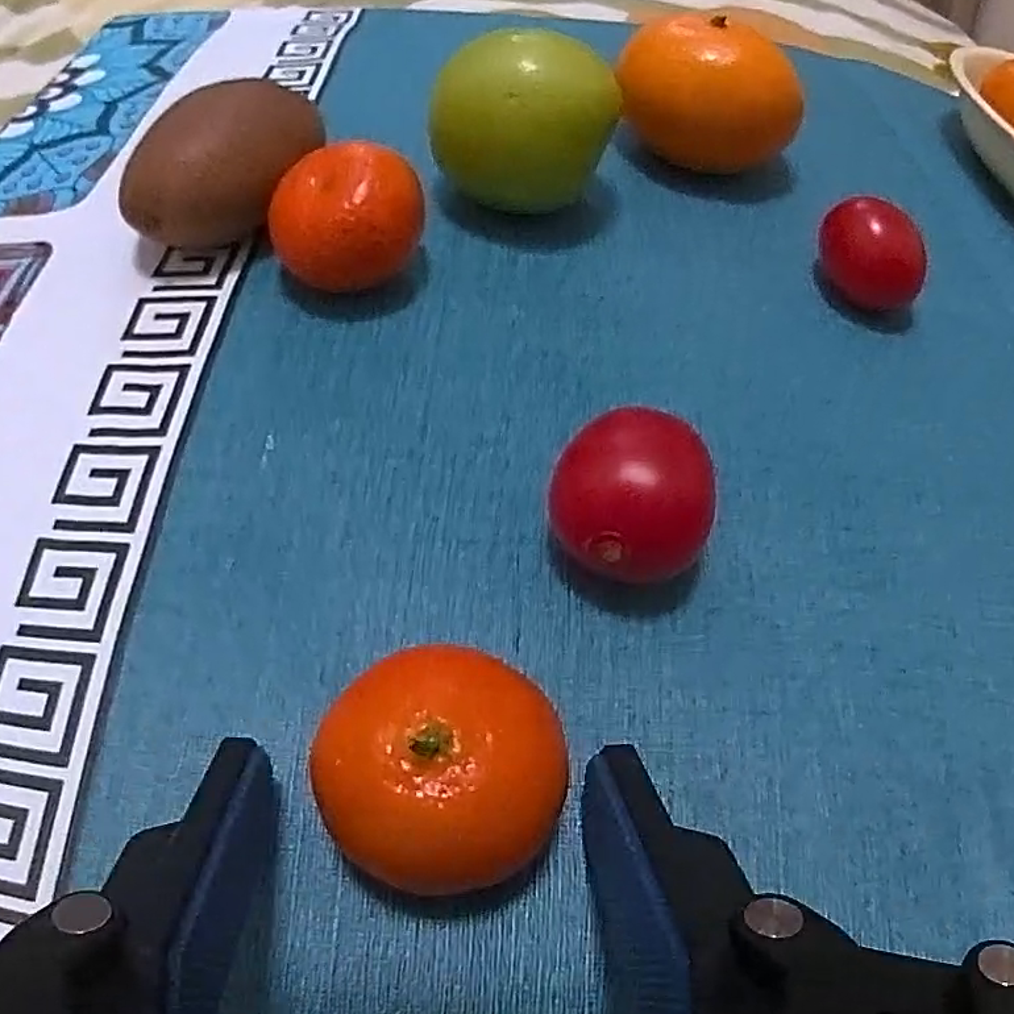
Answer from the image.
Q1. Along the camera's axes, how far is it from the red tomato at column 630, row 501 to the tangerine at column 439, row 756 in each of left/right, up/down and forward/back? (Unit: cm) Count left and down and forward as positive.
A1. (3.2, 3.5, -2.8)

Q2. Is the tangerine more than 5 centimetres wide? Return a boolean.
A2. false

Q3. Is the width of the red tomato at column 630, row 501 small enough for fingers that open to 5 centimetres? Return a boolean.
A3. true

